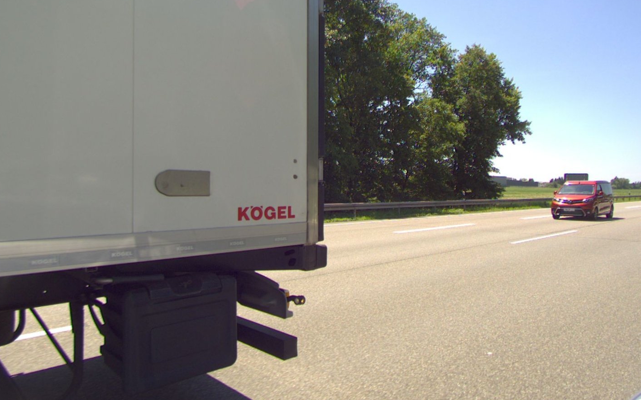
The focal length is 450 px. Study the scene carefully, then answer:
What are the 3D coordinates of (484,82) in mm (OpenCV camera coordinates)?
(16388, -11387, 47134)

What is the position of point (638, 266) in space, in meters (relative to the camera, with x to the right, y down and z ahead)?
(5.91, 1.19, 9.17)

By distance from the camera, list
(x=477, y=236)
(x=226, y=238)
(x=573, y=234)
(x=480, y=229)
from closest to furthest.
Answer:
1. (x=226, y=238)
2. (x=477, y=236)
3. (x=573, y=234)
4. (x=480, y=229)

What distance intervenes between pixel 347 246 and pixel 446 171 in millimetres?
32896

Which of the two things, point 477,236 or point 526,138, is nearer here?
point 477,236

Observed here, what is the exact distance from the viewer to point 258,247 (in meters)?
11.0

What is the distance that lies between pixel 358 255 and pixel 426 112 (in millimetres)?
31685

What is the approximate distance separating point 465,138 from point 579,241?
3506 cm

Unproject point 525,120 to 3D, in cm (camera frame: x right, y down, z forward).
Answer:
(2079, -788, 4845)

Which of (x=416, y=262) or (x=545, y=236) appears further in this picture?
(x=545, y=236)

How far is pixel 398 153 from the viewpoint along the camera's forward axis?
34.6 m

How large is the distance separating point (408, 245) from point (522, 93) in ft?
137

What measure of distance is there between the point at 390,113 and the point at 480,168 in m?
17.0

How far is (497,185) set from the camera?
48.2m

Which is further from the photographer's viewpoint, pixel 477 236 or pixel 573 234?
pixel 573 234

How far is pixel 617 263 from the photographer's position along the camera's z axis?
9488 millimetres

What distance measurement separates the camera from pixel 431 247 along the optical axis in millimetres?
11540

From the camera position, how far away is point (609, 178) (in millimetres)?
26065

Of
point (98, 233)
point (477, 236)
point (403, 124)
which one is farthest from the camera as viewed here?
point (403, 124)

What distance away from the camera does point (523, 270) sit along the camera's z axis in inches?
336

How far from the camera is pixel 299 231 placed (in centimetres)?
1493

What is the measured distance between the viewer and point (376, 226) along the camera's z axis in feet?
56.2

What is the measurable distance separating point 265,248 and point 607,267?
6828 mm
